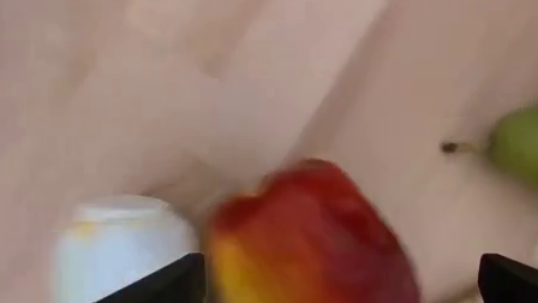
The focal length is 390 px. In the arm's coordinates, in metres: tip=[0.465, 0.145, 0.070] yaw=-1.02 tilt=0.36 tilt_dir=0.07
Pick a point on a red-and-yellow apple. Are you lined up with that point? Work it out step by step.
Red-and-yellow apple: pixel (315, 284)
Spot straight below the gripper: (341, 262)
Offset right in the picture: about -0.009 m
Offset up in the picture: about -0.006 m
Picture right, in the arm's axes = (cos(yaw), sin(yaw)) = (cos(-1.02), sin(-1.02)) = (0.523, -0.852)
Picture up, in the arm's axes = (-sin(yaw), cos(yaw)) = (0.852, 0.523)
Move = offset right * picture right + offset up * picture up = -0.009 * (0.523, -0.852) + (-0.006) * (0.852, 0.523) = (-0.010, 0.005) m
New position = tip + move = (0.465, 0.145) + (-0.010, 0.005) = (0.455, 0.150) m
Distance to move = sqrt((-0.010)^2 + 0.005^2) = 0.011 m
Lined up (within 0.02 m)? 0.011 < 0.02, so yes
